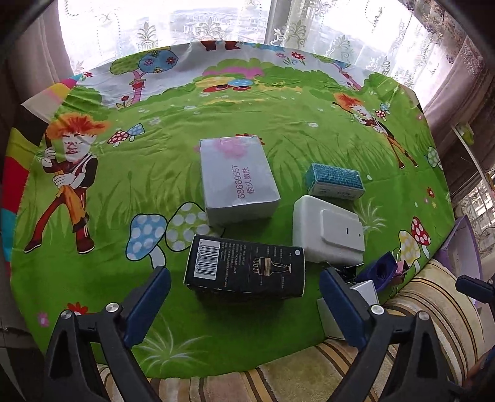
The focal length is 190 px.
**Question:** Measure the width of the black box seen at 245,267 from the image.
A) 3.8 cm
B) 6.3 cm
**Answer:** A

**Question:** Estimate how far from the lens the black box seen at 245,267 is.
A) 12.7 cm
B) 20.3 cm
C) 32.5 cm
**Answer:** A

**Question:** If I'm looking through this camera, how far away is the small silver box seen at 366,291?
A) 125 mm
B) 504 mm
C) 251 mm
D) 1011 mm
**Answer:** A

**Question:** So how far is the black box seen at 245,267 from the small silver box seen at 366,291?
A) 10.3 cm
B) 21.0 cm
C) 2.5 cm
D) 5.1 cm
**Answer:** A

